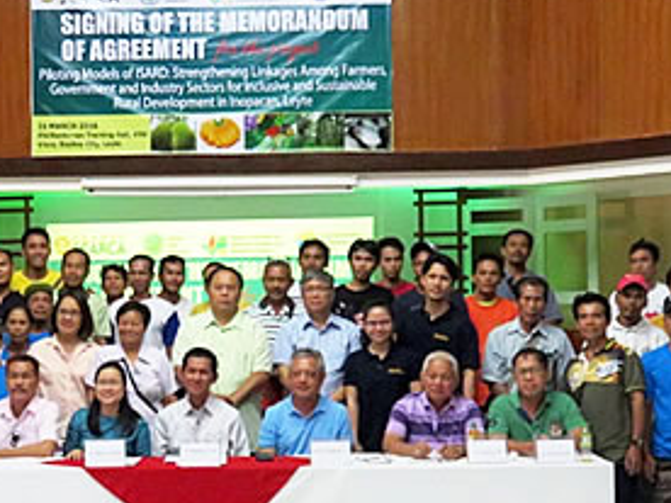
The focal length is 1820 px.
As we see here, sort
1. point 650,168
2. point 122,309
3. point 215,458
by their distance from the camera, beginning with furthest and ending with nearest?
point 650,168 > point 122,309 > point 215,458

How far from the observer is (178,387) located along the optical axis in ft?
30.5

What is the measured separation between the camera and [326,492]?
7.37 metres

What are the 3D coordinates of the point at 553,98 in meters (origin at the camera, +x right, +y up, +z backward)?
(1.55, 1.09, -13.16)

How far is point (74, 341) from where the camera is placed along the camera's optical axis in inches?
361

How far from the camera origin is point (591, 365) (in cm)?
877

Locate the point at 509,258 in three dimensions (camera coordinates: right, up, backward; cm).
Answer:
(104, -4, -1105)

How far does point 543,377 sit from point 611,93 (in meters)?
4.85

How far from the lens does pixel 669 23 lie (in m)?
12.2

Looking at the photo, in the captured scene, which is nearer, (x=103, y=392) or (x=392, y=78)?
(x=103, y=392)

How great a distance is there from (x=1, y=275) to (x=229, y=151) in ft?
9.71

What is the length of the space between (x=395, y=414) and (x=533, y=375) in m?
0.64

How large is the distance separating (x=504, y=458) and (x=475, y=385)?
1642mm

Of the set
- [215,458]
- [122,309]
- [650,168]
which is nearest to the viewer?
[215,458]

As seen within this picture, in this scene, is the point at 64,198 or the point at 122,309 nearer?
the point at 122,309

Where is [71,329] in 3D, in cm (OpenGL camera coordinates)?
(-132, -39, -907)

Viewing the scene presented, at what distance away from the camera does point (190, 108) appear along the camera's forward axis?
1301cm

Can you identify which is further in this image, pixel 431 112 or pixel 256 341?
pixel 431 112

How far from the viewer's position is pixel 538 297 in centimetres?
900

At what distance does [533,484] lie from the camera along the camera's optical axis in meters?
7.39

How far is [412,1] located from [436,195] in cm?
164

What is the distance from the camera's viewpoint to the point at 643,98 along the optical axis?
40.8 feet

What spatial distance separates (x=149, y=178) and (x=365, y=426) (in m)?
4.60
